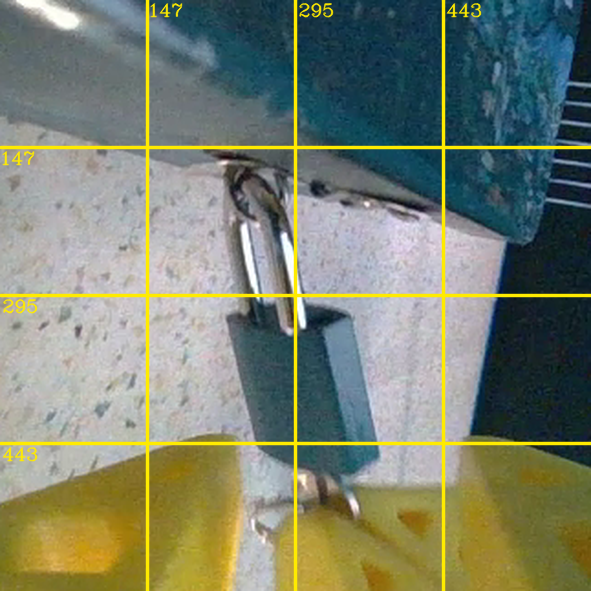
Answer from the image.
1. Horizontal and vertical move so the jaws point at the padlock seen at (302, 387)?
0.007 meters left and 0.002 meters up
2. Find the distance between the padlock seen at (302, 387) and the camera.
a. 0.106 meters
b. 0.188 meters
a
